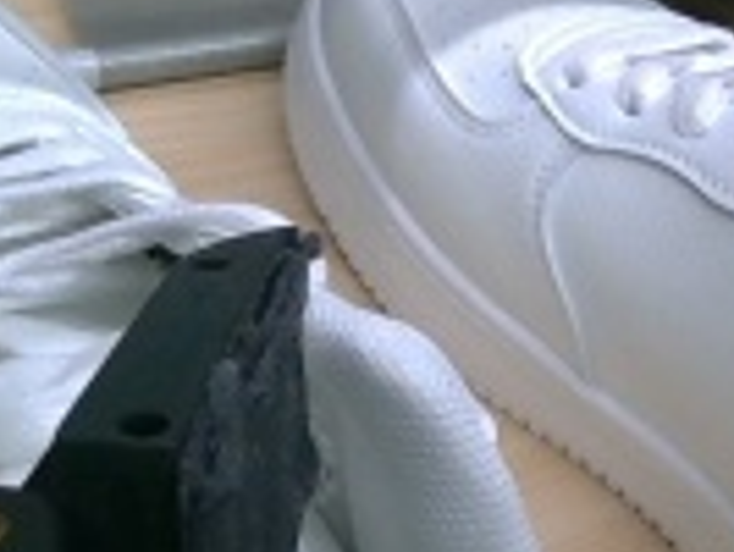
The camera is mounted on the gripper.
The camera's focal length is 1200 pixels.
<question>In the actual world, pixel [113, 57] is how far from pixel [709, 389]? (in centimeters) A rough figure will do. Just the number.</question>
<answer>18</answer>
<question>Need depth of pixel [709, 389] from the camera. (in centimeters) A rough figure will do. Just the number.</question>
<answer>21</answer>
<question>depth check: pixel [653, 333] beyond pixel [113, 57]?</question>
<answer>No</answer>
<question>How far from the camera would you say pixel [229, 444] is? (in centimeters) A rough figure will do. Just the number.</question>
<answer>8</answer>
